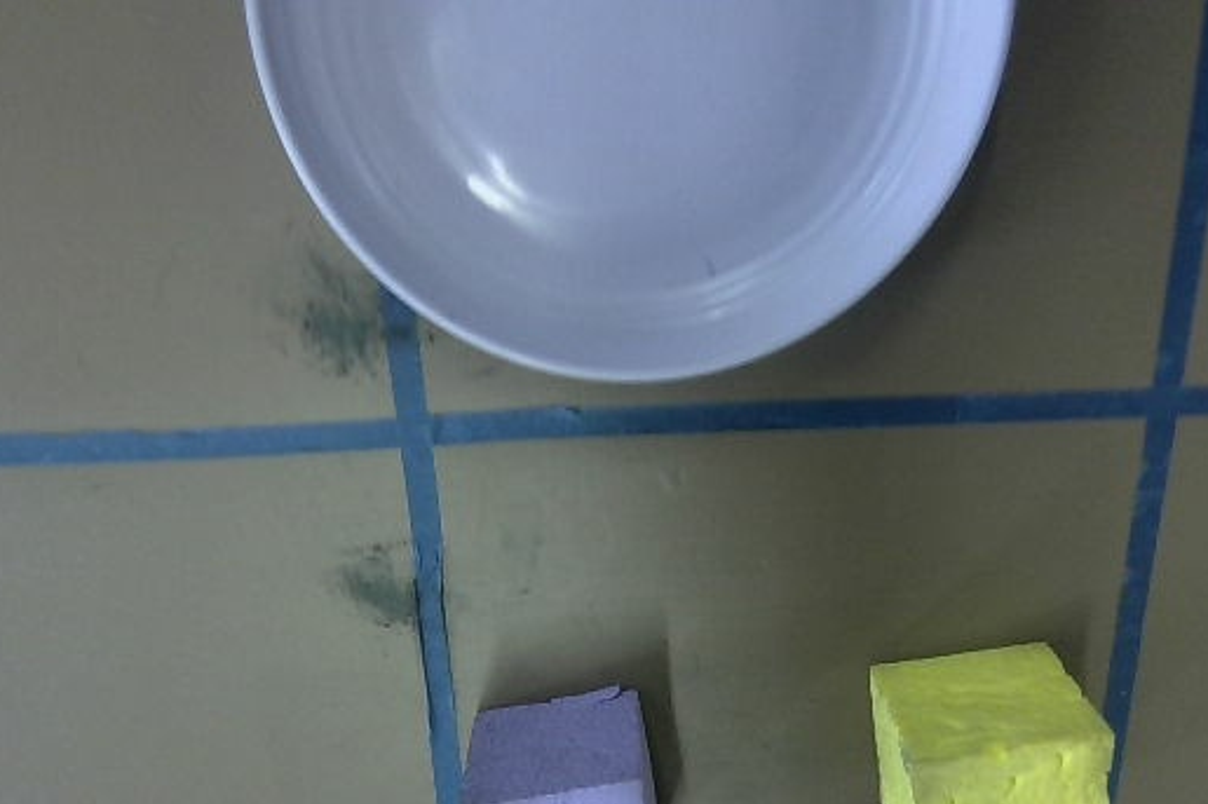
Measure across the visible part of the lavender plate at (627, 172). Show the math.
Actual size ≈ 17.5 cm
Opposite edges: (306, 189), (953, 189)
Apparent size = 953 - 306 = 647 px
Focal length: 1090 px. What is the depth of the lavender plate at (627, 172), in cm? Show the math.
Depth = focal length × actual size / apparent size = 1090 × 17.5 / 647 = 29.5 cm
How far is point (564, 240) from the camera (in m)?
0.32
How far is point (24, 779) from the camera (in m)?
0.39
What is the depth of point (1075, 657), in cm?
37.9
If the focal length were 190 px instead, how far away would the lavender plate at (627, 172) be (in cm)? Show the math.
Depth = focal length × actual size / apparent size = 190 × 17.5 / 647 = 5.1 cm
